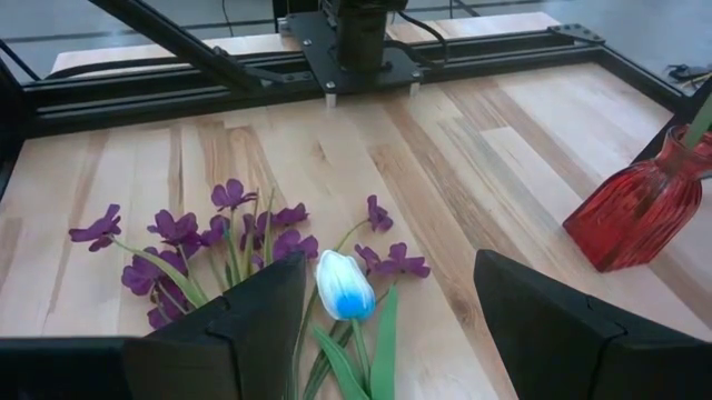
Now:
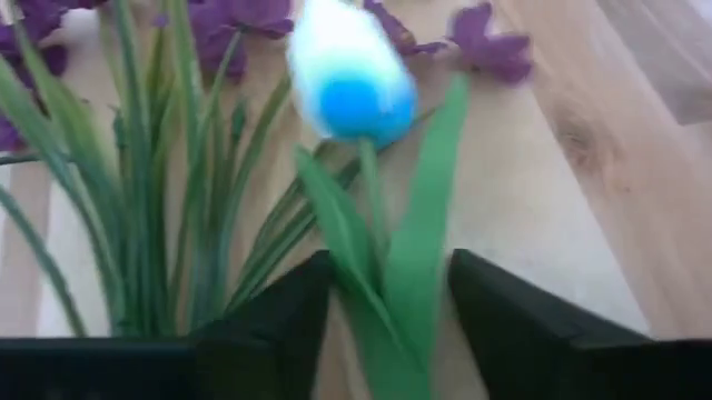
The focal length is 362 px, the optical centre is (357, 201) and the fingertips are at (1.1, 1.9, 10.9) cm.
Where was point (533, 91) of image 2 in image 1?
[437, 281]
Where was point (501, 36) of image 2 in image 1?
[412, 257]
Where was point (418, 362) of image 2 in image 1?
out of view
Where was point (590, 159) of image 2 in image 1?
[468, 318]
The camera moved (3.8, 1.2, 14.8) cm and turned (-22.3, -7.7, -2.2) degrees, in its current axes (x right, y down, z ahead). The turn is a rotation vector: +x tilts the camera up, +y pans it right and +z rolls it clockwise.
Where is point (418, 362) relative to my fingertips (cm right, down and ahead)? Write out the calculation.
In image 1: out of view, so can't triangulate
Estimated depth ≈ 9.2 cm
Right of the camera = (x − centre x) × depth ÷ focal length = (418 − 357) × 9.2 ÷ 362 = 1.6 cm
Down from the camera = (y − centre y) × depth ÷ focal length = (362 − 201) × 9.2 ÷ 362 = 4.1 cm
Offset = (right, down, depth) − fingertips = (1.6, 4.1, 9.2) − (1.1, 1.9, 10.9) = (0.5, 2.2, -1.7) cm
Between the fingers? maybe
